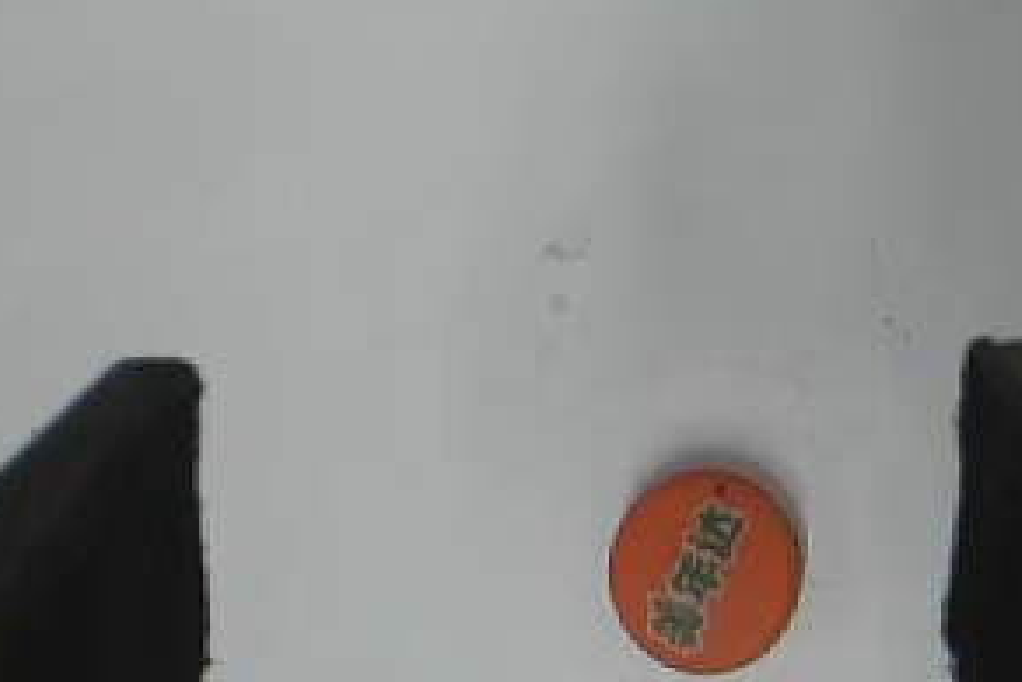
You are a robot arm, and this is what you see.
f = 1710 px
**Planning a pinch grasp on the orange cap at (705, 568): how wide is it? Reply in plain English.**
It's about 0.03 meters across.

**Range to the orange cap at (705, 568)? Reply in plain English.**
It's roughly 0.27 meters from the lens.

